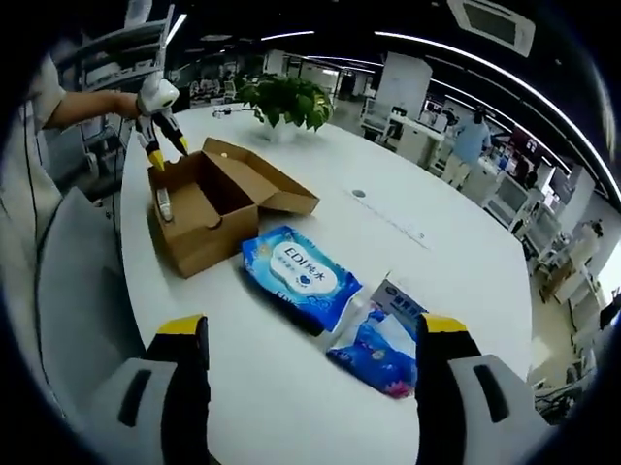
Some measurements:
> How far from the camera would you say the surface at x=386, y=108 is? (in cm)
Approximately 273.6 cm.
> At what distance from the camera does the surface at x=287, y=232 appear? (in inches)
Approximately 13.9 in.
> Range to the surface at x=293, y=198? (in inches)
Looks like 13.9 in.
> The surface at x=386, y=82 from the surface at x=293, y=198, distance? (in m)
My estimate is 5.777 m.
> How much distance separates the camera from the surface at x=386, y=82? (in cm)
Looks like 415.2 cm.
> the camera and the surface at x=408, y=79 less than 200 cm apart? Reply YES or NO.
NO
